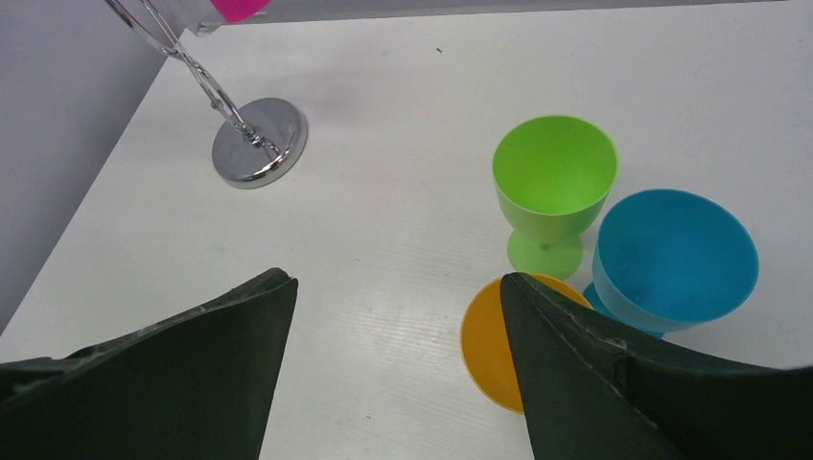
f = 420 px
If the blue cup at x=676, y=263 tows the green cup at x=554, y=167 behind it, which way is the pair heading in the image, left or right?
right
Suppose the green cup at x=554, y=167 is dragged straight away from the blue cup at x=676, y=263. Which way does it move in the camera's view, left or right?
left
